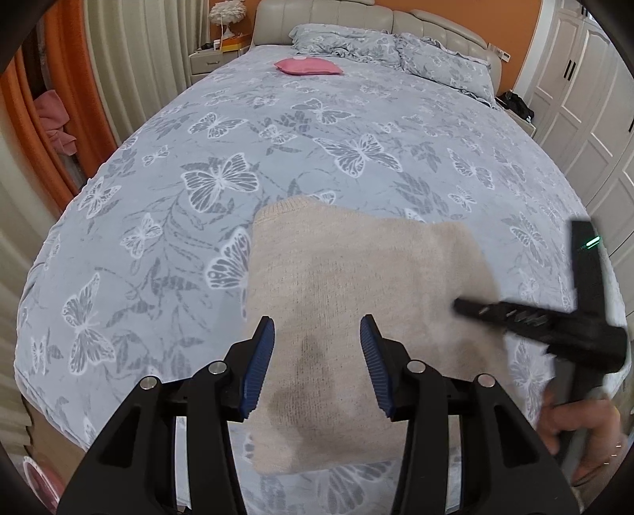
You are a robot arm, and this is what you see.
Out of the surface at [402, 155] and the bed at [198, 159], which one is the farther away? Answer in a sentence. Comparing how far the surface at [402, 155] and the bed at [198, 159] are from the camera, the farther is the surface at [402, 155].
What's the z-distance of the surface at [415, 60] from the camera? Answer in a sentence. The distance between the camera and the surface at [415, 60] comes out to 92.4 cm.
I need the depth offset of the surface at [420, 220] relative to the surface at [205, 348], please. Answer in a sentence. The distance from the camera to the surface at [420, 220] exceeds that to the surface at [205, 348] by 12.6 cm.
